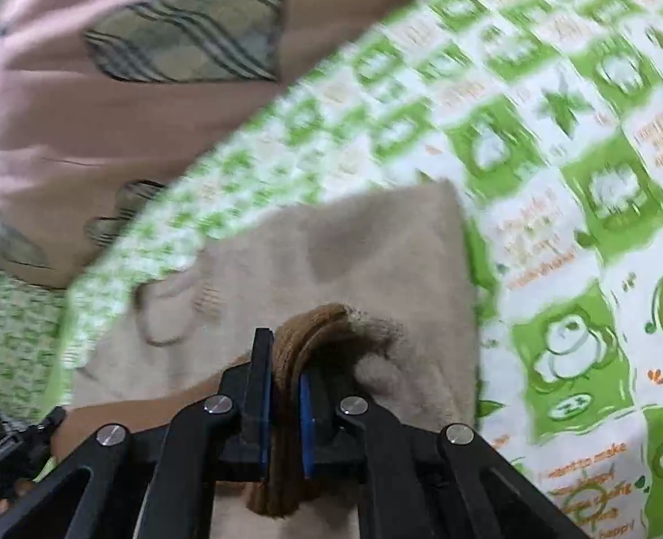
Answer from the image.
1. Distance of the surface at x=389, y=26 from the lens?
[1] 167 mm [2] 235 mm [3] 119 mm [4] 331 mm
[2] 235 mm
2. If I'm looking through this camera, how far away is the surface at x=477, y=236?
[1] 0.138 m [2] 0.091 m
[1] 0.138 m
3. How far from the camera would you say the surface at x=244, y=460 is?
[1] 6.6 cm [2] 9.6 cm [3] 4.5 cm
[1] 6.6 cm
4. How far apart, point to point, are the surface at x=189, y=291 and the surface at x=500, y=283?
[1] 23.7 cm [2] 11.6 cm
[1] 23.7 cm
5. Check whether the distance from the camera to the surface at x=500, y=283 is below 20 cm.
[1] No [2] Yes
[2] Yes
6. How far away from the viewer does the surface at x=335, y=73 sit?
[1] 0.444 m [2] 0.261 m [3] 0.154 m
[2] 0.261 m
